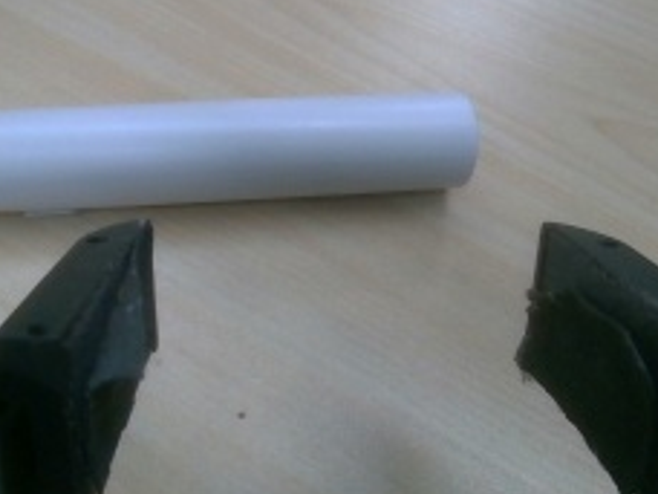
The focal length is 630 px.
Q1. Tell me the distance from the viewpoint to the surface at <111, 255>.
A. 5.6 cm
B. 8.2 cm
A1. B

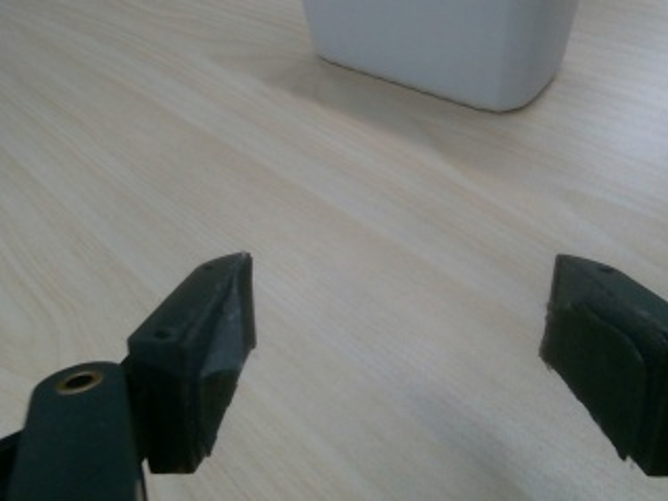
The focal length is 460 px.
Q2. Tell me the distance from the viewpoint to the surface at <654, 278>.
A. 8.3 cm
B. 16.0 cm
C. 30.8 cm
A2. B

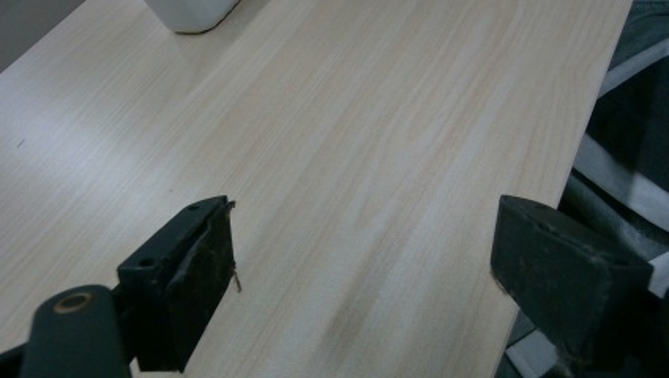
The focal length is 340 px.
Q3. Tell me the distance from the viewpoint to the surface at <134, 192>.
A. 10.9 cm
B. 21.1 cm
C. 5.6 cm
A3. B

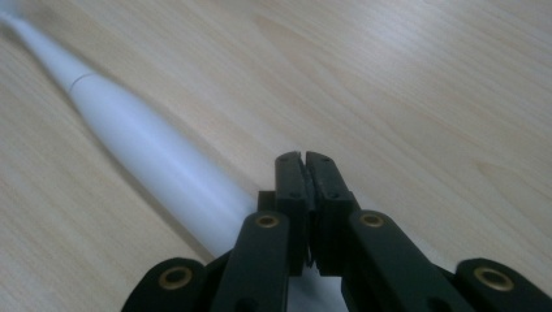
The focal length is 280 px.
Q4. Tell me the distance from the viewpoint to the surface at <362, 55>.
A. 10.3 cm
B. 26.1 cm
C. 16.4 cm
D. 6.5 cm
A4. C

